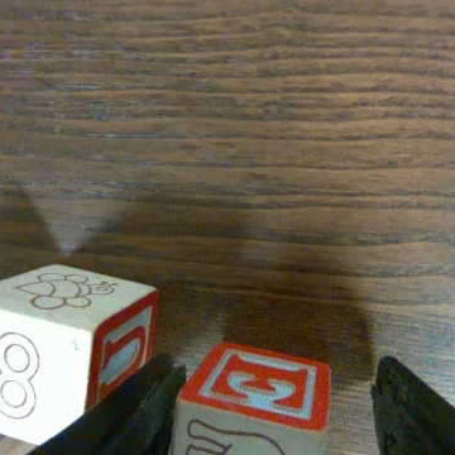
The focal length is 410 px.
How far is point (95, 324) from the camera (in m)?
0.08
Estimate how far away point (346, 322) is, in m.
0.10
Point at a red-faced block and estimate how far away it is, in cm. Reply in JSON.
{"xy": [253, 405], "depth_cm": 7.7}
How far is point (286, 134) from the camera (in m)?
0.10
